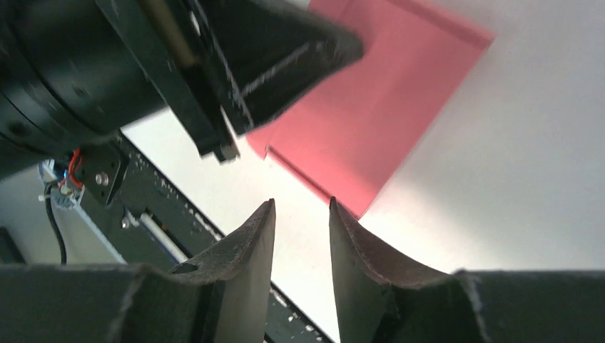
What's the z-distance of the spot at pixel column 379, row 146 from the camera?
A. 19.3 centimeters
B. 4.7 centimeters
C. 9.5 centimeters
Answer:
A
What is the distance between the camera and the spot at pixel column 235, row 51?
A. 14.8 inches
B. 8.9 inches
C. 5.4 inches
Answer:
C
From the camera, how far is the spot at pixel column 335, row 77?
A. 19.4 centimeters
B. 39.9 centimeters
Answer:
A
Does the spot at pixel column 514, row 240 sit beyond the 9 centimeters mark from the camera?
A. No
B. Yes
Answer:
B
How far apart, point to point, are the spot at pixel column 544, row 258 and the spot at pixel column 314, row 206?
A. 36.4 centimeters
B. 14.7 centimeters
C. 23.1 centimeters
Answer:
B
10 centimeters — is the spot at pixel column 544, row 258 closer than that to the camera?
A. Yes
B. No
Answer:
B
